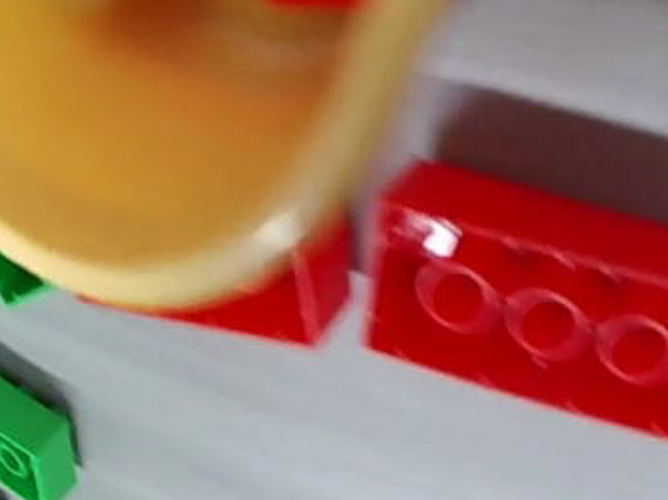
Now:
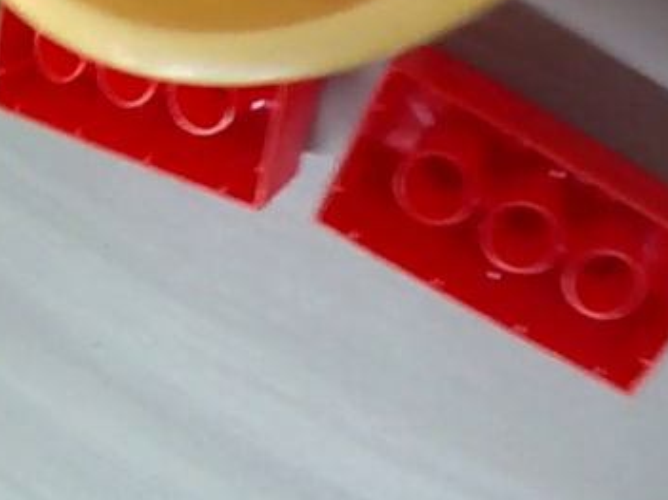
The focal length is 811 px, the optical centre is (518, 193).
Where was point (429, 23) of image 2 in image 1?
[306, 226]
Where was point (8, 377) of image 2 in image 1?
out of view
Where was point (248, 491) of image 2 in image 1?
out of view
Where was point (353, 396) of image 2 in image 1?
[472, 476]
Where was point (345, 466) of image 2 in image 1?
out of view
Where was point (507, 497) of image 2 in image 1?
out of view
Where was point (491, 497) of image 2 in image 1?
out of view
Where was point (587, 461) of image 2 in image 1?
out of view
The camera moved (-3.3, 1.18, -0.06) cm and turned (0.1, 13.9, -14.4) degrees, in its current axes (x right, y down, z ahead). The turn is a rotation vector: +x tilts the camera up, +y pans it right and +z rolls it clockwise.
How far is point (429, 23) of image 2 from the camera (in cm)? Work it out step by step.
In image 1: (306, 226)
Lens distortion: small
Corrected for the turn = (306, 226) rotated by (-0.1, -13.9, 14.4) degrees = (77, 145)
Shift in x = 77 − 429 = -352 px
Pixels from centre = 77 − 518 = -441 px
Depth = (focal length × move right − pixels from centre × move ahead) / shift = (811 × (-3.3) − (-441) × (-0.06)) / (-352) = (-2676.3 − 26.46) / (-352) = -2702.76 / (-352) = 7.7 cm
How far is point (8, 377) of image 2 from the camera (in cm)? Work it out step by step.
In image 1: out of view, so can't triangulate
Depth by eye ≈ 18.6 cm
